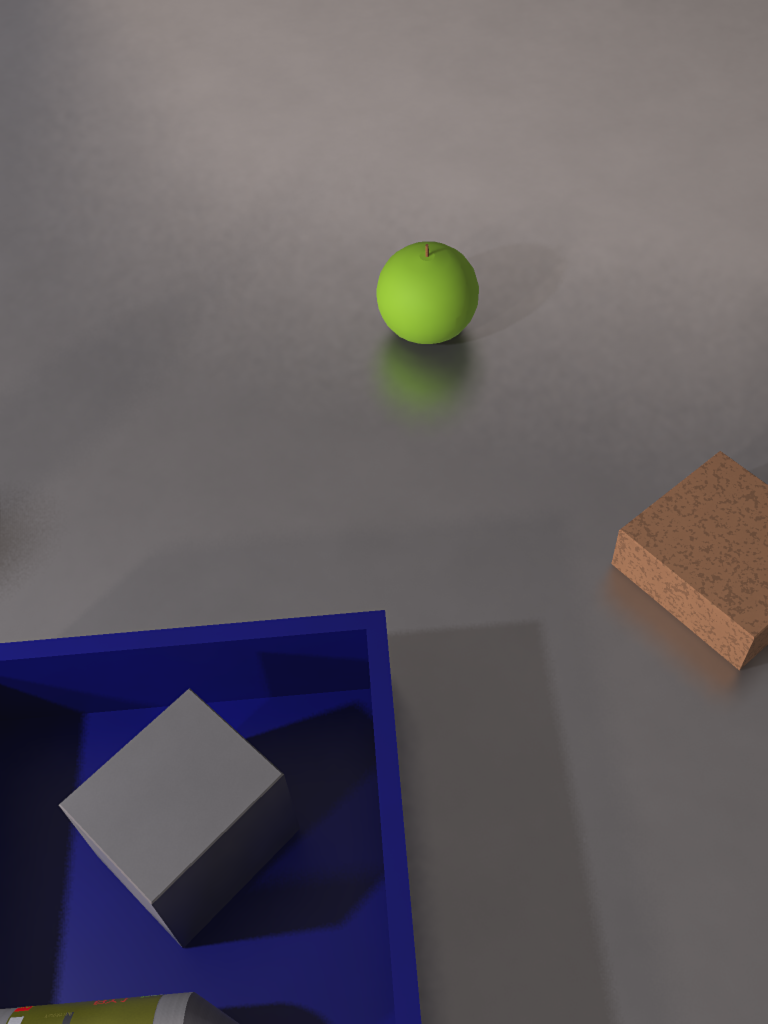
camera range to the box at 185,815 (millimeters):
532
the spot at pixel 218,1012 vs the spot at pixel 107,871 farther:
spot at pixel 107,871
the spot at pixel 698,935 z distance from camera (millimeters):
565
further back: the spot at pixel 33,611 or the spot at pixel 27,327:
spot at pixel 27,327
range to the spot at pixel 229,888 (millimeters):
573
